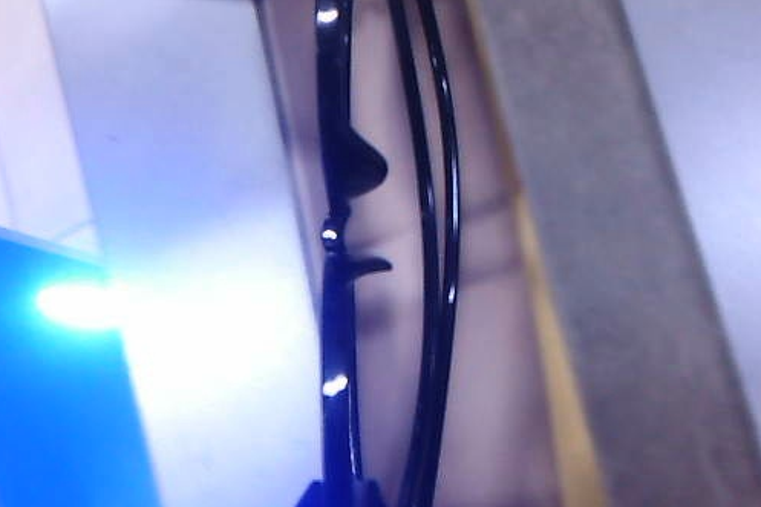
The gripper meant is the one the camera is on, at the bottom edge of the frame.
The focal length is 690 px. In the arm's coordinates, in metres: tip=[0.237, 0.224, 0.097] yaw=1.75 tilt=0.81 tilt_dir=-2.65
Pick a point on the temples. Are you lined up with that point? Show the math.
Temples: pixel (427, 235)
Where the gripper would land if it went straight down: (464, 437)
Error right in the picture ≈ -0.006 m
Error up in the picture ≈ 0.046 m
Picture right, in the arm's axes = (cos(yaw), sin(yaw)) = (cos(1.75), sin(1.75)) = (-0.178, 0.984)
Picture up, in the arm's axes = (-sin(yaw), cos(yaw)) = (-0.984, -0.178)
Move = error right × picture right + error up × picture up = -0.006 × (-0.178, 0.984) + 0.046 × (-0.984, -0.178) = (-0.044, -0.014) m
New position = tip + move = (0.237, 0.224) + (-0.044, -0.014) = (0.193, 0.210) m
Length of the move = √((-0.044)² + (-0.014)²) = 0.046 m
Lined up (within 0.02 m)? 0.046 ≥ 0.02, so no
